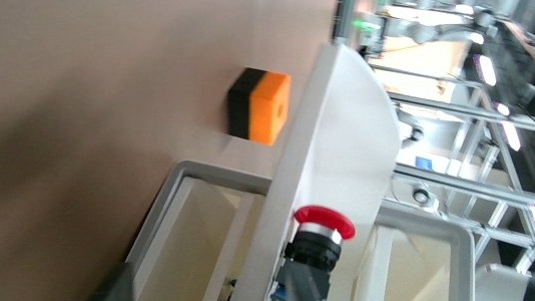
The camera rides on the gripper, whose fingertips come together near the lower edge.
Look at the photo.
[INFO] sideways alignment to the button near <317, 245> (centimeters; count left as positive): -5.4
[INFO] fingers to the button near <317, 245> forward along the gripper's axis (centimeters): 4.4
